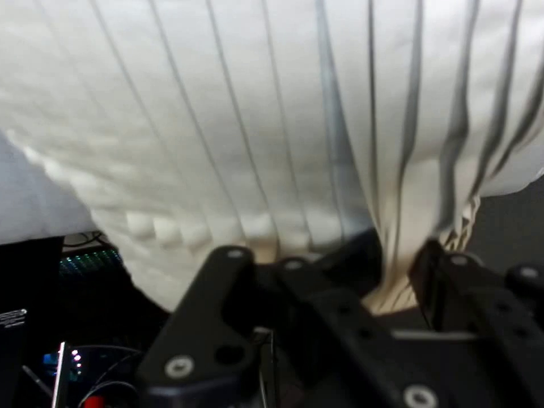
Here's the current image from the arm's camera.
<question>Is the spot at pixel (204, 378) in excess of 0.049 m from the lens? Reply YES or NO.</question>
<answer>YES</answer>
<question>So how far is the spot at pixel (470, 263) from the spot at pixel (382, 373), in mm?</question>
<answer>roughly 78 mm</answer>
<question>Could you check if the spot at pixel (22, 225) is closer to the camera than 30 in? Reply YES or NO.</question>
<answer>YES</answer>
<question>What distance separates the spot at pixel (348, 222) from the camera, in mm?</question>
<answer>roughly 159 mm</answer>
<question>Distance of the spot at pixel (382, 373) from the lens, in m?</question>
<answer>roughly 0.072 m</answer>
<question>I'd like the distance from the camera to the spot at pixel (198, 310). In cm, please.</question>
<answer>roughly 10.4 cm</answer>
